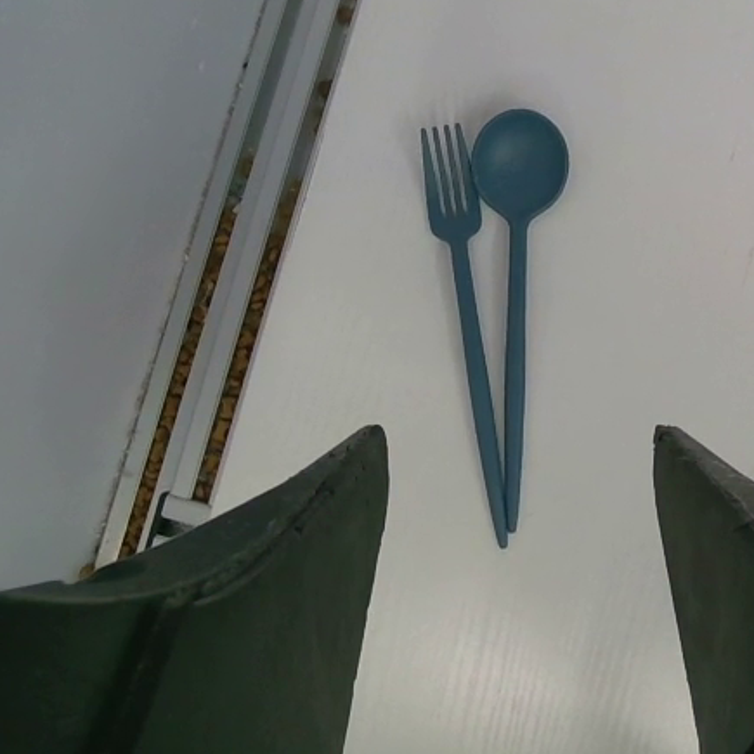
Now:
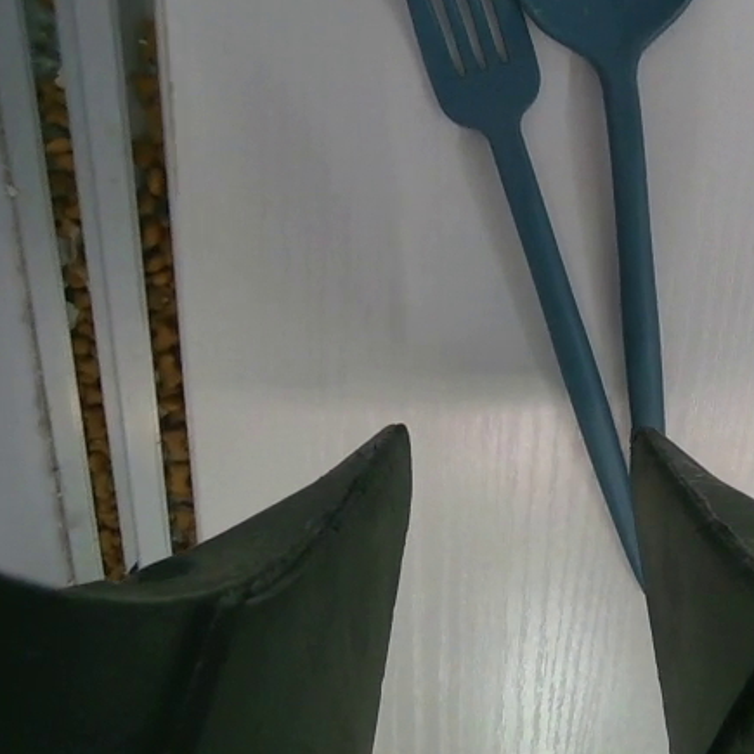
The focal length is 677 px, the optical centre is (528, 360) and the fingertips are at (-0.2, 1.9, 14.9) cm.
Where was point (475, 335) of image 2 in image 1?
[425, 365]
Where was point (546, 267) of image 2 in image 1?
[469, 324]
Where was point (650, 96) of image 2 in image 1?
[533, 243]
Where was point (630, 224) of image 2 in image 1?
[515, 306]
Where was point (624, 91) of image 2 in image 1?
[520, 236]
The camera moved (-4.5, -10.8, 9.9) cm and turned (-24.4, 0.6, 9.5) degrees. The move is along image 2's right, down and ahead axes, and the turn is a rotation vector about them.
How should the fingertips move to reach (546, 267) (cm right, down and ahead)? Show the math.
In image 1: (469, 324)
Lens distortion: small
Corrected for the turn = (469, 324) rotated by (24.4, -0.6, -9.5) degrees = (422, 23)
Shift in y = 23 - 267 = -244 px
Pixels from centre = 23 - 360 = -337 px
Depth = (focal length × move down - pixels from centre × move ahead) / shift = (677 × (-10.8) - (-337) × 9.9) / (-244) = (-7311.6 - (-3336.3)) / (-244) = -3975.3 / (-244) = 16.3 cm
Right of the camera = (x - centre x) × depth / focal length = (546 - 528) × 16.3 / 677 = 0.4 cm
Down from the camera = (y - centre y) × depth / focal length = (267 - 360) × 16.3 / 677 = -2.2 cm
Offset = (right, down, depth) - fingertips = (0.4, -2.2, 16.3) - (-0.2, 1.9, 14.9) = (0.6, -4.1, 1.4) cm
Between the fingers? no
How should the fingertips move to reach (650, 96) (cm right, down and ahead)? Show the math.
In image 1: (533, 243)
Lens distortion: small
Corrected for the turn = (533, 243) rotated by (24.4, -0.6, -9.5) degrees = (476, -97)
Shift in y = -97 - 96 = -193 px
Pixels from centre = -97 - 360 = -457 px
Depth = (focal length × move down - pixels from centre × move ahead) / shift = (677 × (-10.8) - (-457) × 9.9) / (-193) = (-7311.6 - (-4524.3)) / (-193) = -2787.3 / (-193) = 14.4 cm
Right of the camera = (x - centre x) × depth / focal length = (650 - 528) × 14.4 / 677 = 2.6 cm
Down from the camera = (y - centre y) × depth / focal length = (96 - 360) × 14.4 / 677 = -5.6 cm
Offset = (right, down, depth) - fingertips = (2.6, -5.6, 14.4) - (-0.2, 1.9, 14.9) = (2.8, -7.5, -0.5) cm
Between the fingers? no
